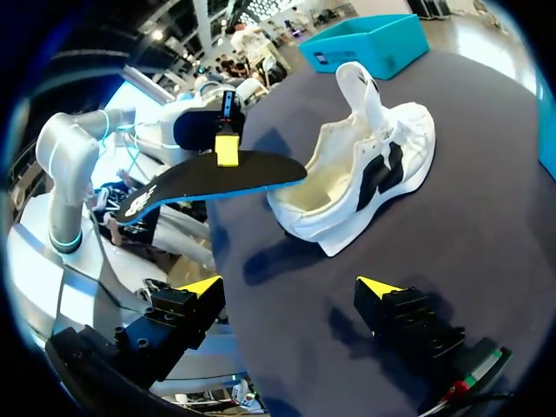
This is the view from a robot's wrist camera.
The surface at x=357, y=330 lies at roughly 18.5 cm from the camera.
The depth of the surface at x=292, y=236 exceeds that of the surface at x=364, y=334 by 13.4 cm.
Looking through the camera, the surface at x=307, y=99 is about 49.2 cm away.
The scene depth at the surface at x=402, y=138 is 19.0 cm.
The surface at x=329, y=59 lies at roughly 42.4 cm from the camera.
The z-distance from the camera to the surface at x=152, y=107 is 362.9 cm.
